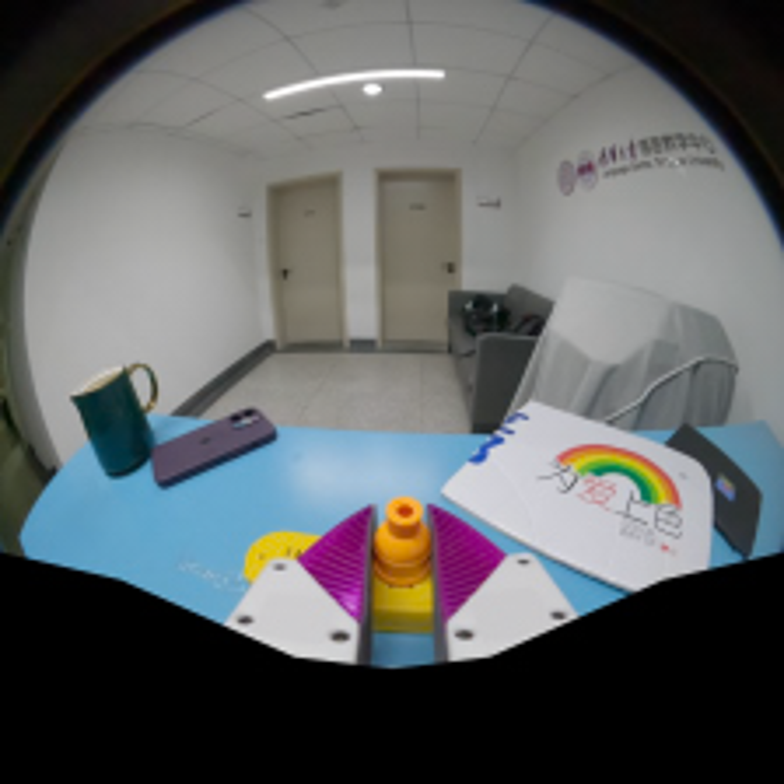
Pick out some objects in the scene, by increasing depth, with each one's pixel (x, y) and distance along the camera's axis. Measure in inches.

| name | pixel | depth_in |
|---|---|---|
| yellow block | [397, 610] | 5.3 |
| yellow disc | [264, 551] | 6.6 |
| white rainbow book | [624, 509] | 7.9 |
| purple smartphone | [194, 453] | 11.4 |
| gray sofa | [491, 369] | 59.3 |
| black bag | [530, 323] | 72.5 |
| black bag | [481, 313] | 93.8 |
| beige door | [418, 211] | 116.0 |
| beige door | [306, 267] | 129.5 |

